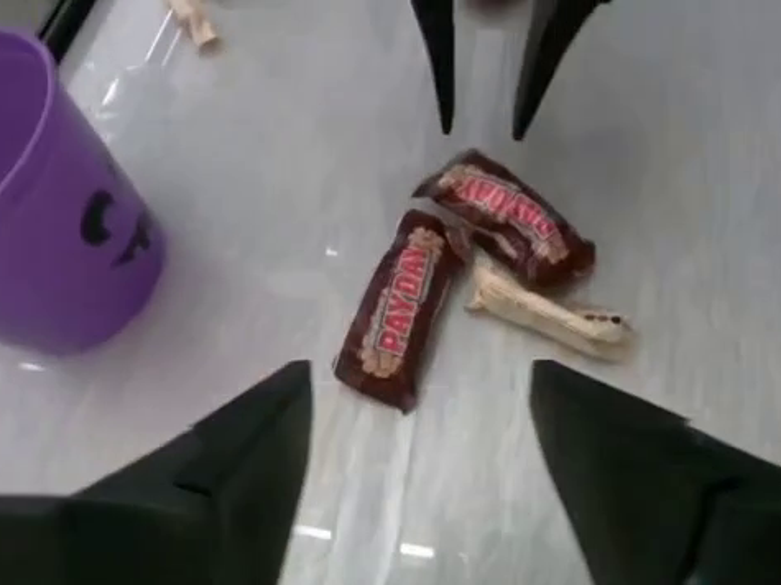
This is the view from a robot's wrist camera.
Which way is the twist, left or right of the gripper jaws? It's right for the twist.
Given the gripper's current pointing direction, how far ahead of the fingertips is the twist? It's 0.12 m.
